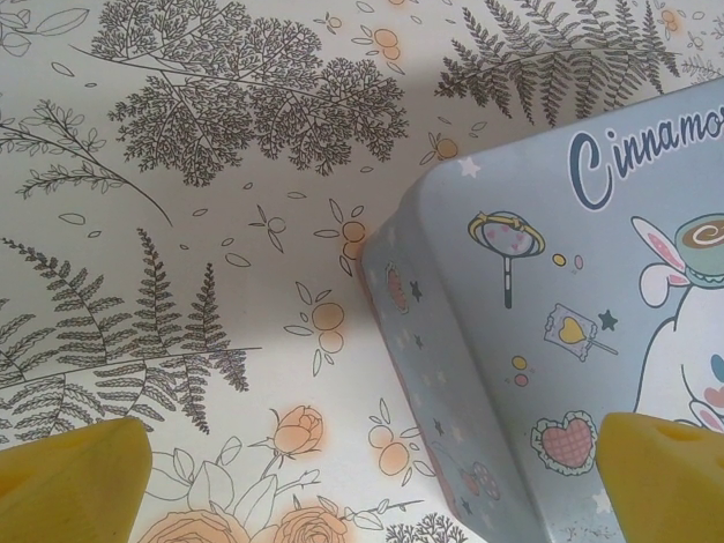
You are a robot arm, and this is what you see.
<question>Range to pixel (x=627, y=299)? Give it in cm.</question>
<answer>Roughly 12.5 centimetres from the viewpoint.</answer>
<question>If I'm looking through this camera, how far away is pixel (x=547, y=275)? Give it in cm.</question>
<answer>The depth is 11.9 centimetres.</answer>
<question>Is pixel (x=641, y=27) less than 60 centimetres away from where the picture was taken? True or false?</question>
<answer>True</answer>
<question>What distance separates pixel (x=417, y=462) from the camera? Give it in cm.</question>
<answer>Close to 17.8 centimetres.</answer>
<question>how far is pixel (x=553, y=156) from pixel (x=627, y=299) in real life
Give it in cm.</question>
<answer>Roughly 4.5 centimetres in a straight line.</answer>
